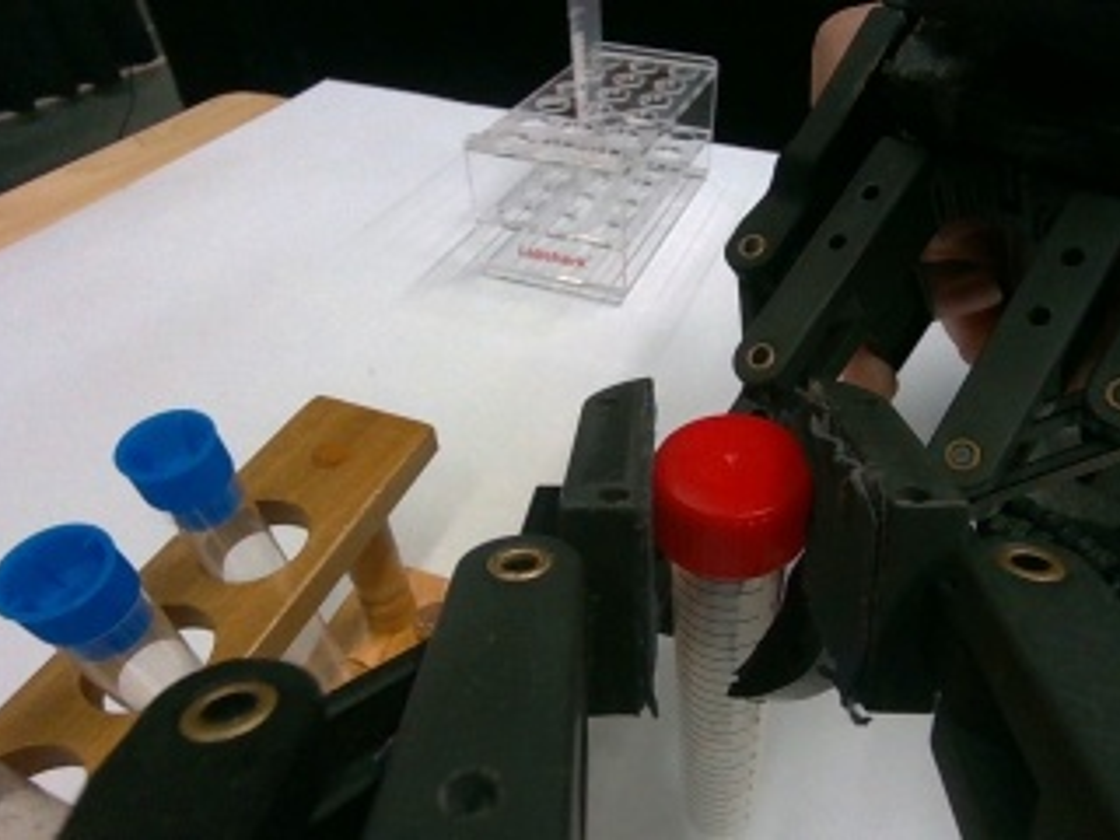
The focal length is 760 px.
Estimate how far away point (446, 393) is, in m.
0.330
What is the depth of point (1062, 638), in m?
0.058
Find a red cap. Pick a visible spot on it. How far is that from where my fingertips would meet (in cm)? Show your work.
Where the fingertips would meet: pixel (722, 471), depth ~ 11.4 cm
Red cap: pixel (733, 481), depth ~ 8.4 cm
Forward = object depth - fingertip depth = 8.4 - 11.4 = -3.0 cm
Right of the fingertips ~ -0.1 cm
Down from the fingertips ~ -0.1 cm
Distance = sqrt(forward**2 + right**2 + down**2) = sqrt((-3.0)**2 + (-0.1)**2 + (-0.1)**2) = 3.0 cm
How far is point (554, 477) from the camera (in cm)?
29.6
